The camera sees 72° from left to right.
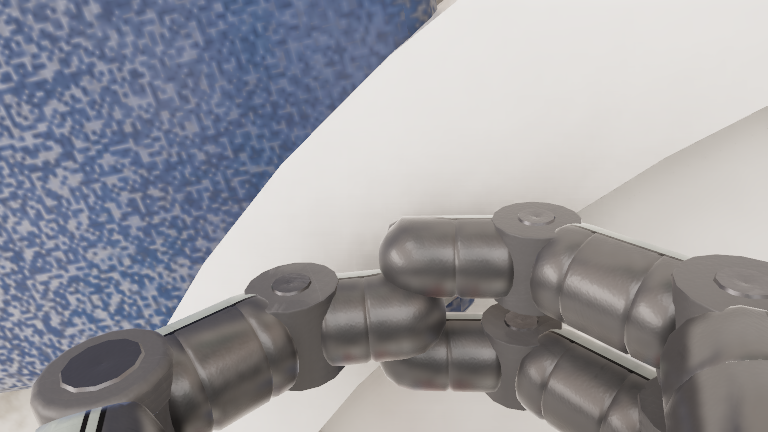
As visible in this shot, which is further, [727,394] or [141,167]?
[141,167]

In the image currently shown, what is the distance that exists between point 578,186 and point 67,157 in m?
0.118

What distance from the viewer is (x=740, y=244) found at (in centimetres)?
14.5

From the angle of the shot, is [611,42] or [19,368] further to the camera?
[19,368]

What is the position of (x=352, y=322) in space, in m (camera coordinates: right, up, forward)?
(-0.006, -0.020, 0.097)

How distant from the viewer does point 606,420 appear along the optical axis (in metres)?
0.087

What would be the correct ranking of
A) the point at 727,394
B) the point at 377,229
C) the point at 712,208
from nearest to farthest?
the point at 727,394, the point at 377,229, the point at 712,208

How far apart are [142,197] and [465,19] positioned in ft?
0.285

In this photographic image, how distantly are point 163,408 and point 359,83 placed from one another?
0.074 m

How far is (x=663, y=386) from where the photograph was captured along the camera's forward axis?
0.067 meters

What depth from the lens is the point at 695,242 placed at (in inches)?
5.71

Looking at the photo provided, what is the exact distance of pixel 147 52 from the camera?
0.375 ft

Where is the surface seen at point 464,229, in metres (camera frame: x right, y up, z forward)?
(0.015, -0.002, 0.096)

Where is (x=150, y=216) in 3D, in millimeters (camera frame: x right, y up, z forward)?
(-58, 0, 131)

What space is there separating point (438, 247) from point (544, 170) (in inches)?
1.27

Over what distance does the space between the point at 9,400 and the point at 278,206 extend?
0.159 m

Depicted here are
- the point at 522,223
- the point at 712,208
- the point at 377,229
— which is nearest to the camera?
the point at 522,223

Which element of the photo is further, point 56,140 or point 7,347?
point 7,347

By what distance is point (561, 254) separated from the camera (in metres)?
0.087

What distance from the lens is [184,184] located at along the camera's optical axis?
0.417ft

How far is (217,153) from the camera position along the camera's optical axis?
12.3cm

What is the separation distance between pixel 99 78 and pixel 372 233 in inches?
2.77

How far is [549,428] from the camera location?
176 millimetres
